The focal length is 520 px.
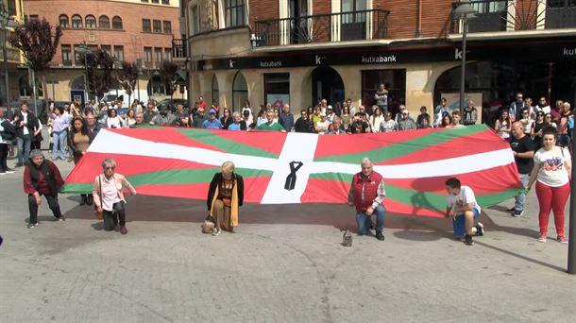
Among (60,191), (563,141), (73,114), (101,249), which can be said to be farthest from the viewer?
(73,114)

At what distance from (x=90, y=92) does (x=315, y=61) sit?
32.5 m

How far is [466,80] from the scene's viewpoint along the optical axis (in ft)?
63.3

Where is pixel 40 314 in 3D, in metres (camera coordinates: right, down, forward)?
(-2.49, 1.54, 5.24)

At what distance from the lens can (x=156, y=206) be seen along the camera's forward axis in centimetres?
1030

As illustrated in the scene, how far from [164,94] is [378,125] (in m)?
53.2

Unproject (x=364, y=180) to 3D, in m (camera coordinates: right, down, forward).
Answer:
(1.16, 0.29, 7.88)

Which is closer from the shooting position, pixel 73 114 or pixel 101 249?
pixel 101 249

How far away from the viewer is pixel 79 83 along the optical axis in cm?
6016

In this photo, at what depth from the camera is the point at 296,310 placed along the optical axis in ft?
17.6

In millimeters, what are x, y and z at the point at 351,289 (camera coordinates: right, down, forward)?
(722, 1449, 5910)

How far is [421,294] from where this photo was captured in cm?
573

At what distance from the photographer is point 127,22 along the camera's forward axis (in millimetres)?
61250

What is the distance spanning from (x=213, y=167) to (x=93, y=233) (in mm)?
2207

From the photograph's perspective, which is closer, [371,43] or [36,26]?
[371,43]

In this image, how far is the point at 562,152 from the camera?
746 cm

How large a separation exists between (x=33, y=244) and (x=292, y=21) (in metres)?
16.4

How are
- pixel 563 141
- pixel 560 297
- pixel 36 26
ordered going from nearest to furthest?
pixel 560 297 → pixel 563 141 → pixel 36 26

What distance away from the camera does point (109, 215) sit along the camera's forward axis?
332 inches

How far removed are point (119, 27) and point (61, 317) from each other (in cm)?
6107

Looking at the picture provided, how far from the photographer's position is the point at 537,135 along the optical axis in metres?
12.2

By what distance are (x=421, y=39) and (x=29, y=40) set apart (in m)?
22.4

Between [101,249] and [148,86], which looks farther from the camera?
[148,86]
